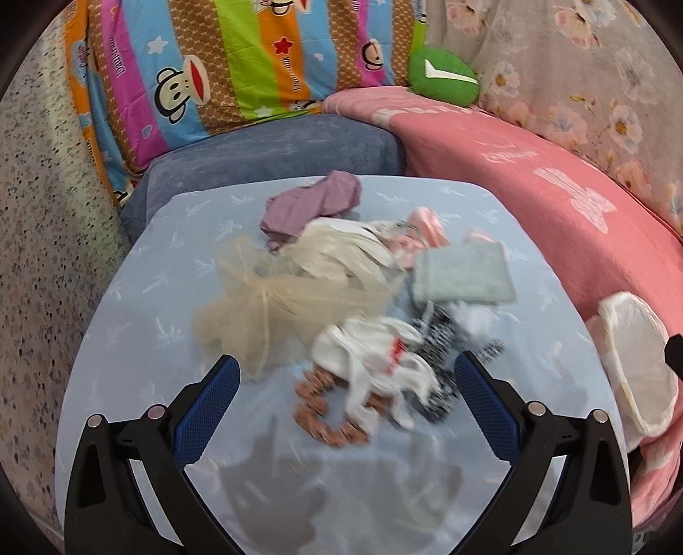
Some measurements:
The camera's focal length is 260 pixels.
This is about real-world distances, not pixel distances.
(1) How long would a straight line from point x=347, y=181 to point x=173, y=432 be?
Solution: 12.0in.
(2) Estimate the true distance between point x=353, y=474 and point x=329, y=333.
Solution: 4.4in.
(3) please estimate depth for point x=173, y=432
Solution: 2.2in.
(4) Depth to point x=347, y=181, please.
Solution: 12.0in.
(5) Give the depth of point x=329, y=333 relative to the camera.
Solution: 7.5in.
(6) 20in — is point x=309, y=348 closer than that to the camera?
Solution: Yes.
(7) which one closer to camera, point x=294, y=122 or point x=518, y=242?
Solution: Point x=518, y=242.
